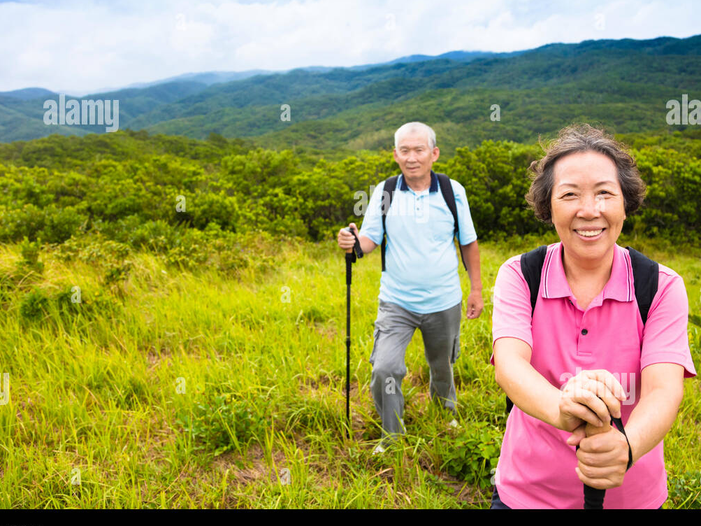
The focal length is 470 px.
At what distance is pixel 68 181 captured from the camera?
10.8m

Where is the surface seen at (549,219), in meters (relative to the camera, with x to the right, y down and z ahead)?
(0.73, -0.16, 1.65)

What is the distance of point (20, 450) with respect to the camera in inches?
120

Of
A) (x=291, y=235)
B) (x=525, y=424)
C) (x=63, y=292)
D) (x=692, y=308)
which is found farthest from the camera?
(x=291, y=235)

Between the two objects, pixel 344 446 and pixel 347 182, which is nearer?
pixel 344 446

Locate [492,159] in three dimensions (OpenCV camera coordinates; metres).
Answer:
(3.88, -2.82, 12.37)

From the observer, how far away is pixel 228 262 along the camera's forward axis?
7023mm

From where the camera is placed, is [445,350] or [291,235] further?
[291,235]

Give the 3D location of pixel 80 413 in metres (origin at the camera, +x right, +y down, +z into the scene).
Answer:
(-1.81, 1.01, 3.41)

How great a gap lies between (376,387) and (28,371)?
278 cm

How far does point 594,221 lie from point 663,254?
1204 cm

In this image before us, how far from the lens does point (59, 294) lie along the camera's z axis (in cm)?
491

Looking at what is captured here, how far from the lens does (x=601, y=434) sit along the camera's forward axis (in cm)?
103

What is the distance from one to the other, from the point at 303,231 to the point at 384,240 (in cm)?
849

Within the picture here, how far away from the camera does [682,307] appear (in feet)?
4.32

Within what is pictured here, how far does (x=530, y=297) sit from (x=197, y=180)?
12.5m

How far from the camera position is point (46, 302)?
4872mm

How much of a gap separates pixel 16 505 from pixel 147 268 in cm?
385

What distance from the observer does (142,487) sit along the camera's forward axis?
9.20 ft

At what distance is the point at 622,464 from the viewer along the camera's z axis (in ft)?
3.42

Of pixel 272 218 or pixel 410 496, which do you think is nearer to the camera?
pixel 410 496

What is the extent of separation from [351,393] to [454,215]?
5.31ft

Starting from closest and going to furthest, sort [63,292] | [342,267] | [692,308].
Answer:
[63,292] < [692,308] < [342,267]
